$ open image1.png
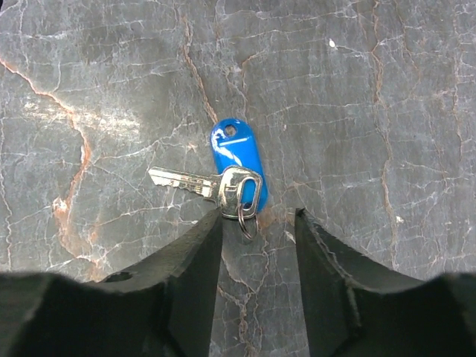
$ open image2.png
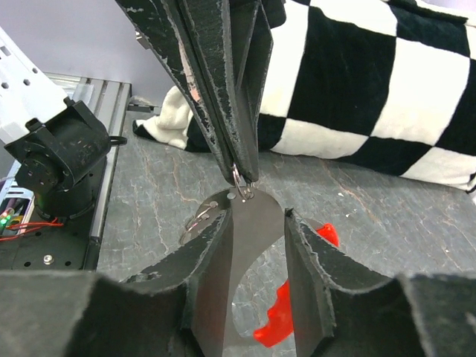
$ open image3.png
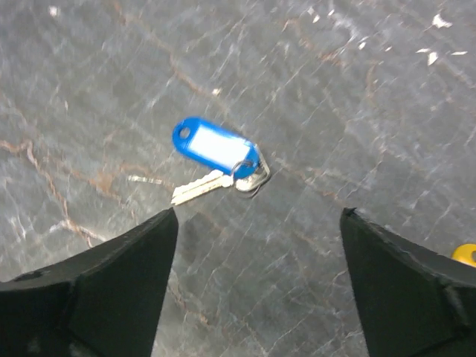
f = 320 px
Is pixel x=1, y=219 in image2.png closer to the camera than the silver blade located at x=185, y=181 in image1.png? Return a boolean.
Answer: false
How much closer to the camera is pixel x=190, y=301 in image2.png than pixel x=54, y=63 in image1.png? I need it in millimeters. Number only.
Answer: 90
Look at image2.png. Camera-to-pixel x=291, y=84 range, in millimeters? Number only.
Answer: 461
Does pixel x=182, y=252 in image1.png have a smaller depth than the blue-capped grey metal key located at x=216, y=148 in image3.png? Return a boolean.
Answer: true
